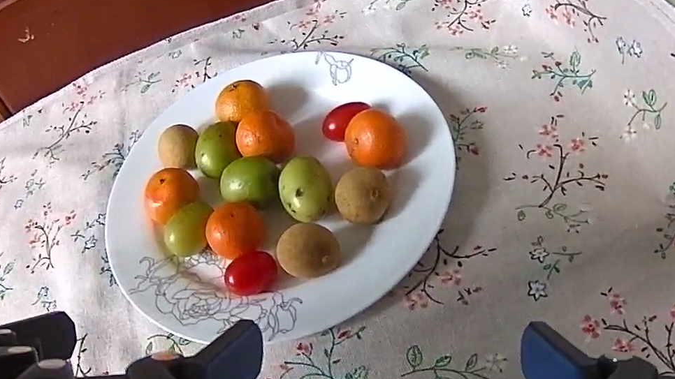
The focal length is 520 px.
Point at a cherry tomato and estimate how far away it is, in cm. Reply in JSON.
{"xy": [337, 121], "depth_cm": 29.0}
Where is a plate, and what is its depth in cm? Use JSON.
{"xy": [186, 297], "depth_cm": 24.3}
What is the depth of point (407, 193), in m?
0.27
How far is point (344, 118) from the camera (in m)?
0.29
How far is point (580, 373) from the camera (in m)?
0.10
